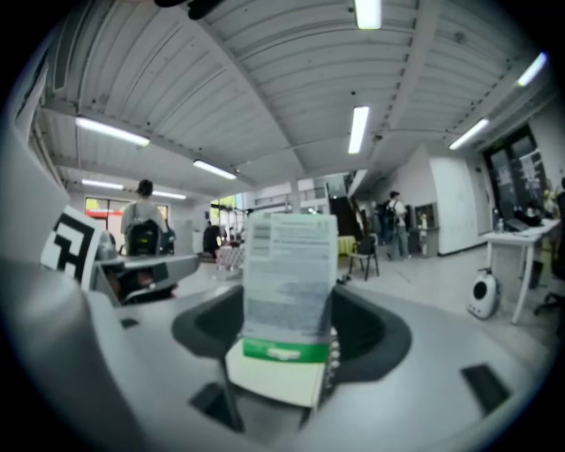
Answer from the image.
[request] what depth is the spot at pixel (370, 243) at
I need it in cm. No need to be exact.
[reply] That's 215 centimetres.
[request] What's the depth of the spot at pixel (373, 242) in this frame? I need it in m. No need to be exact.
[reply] It's 2.12 metres away.
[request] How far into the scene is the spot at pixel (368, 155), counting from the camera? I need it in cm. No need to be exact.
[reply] Roughly 316 centimetres from the viewpoint.
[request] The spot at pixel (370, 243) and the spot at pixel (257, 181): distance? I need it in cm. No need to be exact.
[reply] Around 405 centimetres, point to point.
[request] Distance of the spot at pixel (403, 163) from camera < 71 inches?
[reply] nope
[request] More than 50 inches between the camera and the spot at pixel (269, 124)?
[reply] yep
